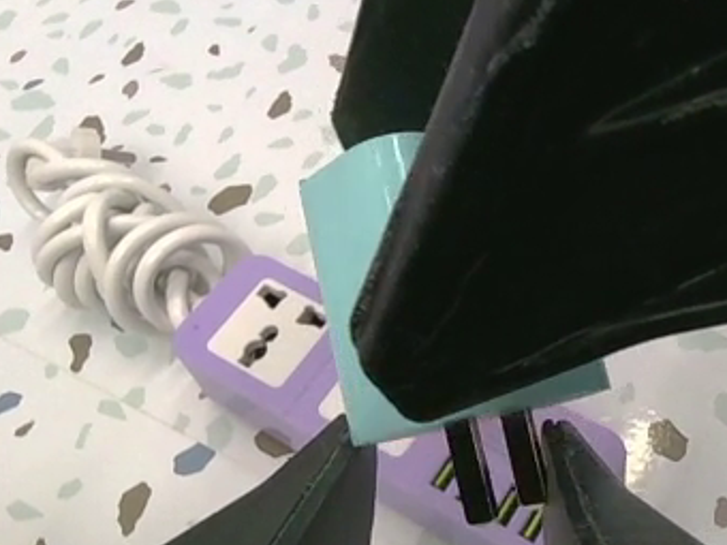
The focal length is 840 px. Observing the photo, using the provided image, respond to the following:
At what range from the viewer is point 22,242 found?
414 millimetres

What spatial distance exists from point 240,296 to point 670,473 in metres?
0.161

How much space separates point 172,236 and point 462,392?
245 mm

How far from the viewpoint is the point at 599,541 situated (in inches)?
3.36

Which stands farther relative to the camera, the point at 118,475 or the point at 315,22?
the point at 315,22

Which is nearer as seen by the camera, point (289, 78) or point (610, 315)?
point (610, 315)

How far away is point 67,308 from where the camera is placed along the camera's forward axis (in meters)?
0.381

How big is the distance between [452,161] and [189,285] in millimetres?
273

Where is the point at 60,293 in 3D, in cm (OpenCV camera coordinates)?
(-11.7, 0.9, 34.9)

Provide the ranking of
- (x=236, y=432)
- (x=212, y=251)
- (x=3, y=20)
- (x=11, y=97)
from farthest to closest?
(x=3, y=20)
(x=11, y=97)
(x=212, y=251)
(x=236, y=432)

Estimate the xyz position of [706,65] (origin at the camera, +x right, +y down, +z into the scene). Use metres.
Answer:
(0.027, -0.016, 0.062)

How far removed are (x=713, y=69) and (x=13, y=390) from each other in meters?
0.348

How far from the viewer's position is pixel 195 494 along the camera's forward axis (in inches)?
12.16

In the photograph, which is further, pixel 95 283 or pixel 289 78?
pixel 289 78

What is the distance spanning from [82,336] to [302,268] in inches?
3.76

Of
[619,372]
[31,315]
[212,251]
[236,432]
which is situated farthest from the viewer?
[31,315]

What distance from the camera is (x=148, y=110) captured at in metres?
0.451

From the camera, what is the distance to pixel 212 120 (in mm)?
434

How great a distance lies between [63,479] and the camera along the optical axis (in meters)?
0.328

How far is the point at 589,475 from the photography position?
10.6cm

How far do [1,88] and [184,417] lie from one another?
0.260 metres

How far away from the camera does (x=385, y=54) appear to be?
127 millimetres

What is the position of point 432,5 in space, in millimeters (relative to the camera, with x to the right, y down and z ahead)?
(10, -39, 122)
